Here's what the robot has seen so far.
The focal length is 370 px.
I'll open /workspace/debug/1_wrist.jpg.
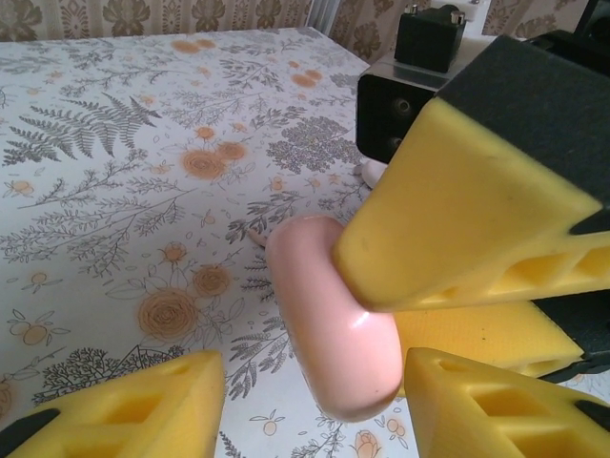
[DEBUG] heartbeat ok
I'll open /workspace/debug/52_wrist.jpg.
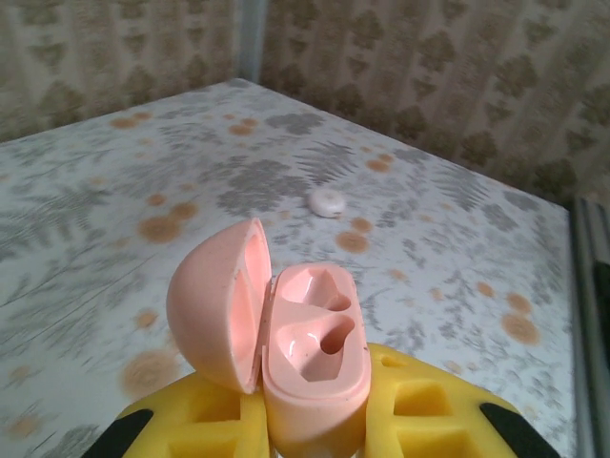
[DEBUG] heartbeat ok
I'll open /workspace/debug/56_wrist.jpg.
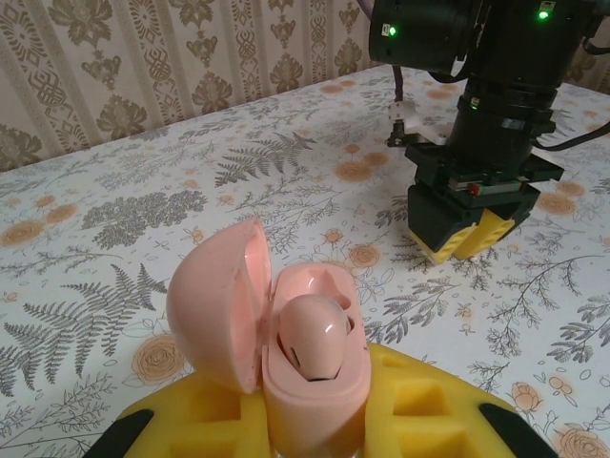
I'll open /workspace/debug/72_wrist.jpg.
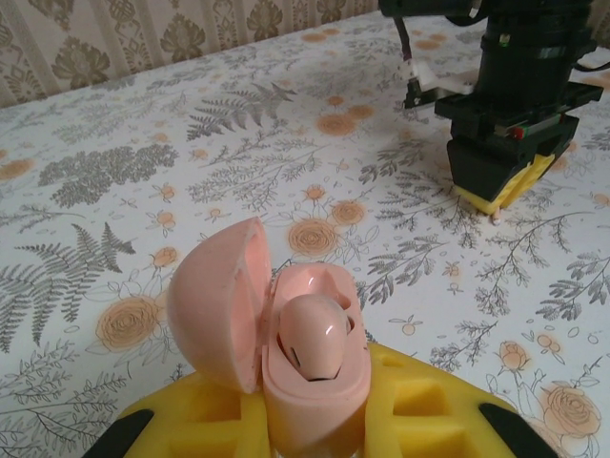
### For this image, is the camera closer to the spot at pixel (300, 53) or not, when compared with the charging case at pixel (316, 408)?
nope

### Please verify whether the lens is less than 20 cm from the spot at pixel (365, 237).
nope

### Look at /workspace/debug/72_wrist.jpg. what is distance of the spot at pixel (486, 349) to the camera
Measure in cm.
23.6 cm

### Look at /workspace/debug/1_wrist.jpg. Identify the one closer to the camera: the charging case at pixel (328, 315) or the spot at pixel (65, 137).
the charging case at pixel (328, 315)

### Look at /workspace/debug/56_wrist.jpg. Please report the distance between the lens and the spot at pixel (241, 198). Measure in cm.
41.9 cm

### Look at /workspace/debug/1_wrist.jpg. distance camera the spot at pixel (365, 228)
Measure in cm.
7.2 cm

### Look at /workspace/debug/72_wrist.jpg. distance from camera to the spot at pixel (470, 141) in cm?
28.2 cm

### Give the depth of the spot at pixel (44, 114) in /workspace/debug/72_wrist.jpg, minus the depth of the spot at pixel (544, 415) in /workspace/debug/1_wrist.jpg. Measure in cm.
37.9 cm

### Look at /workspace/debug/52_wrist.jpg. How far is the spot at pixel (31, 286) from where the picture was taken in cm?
32.2 cm

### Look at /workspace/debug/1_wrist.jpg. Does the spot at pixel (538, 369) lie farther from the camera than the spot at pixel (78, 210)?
nope

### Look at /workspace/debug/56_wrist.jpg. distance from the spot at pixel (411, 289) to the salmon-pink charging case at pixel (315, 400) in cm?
26.0 cm

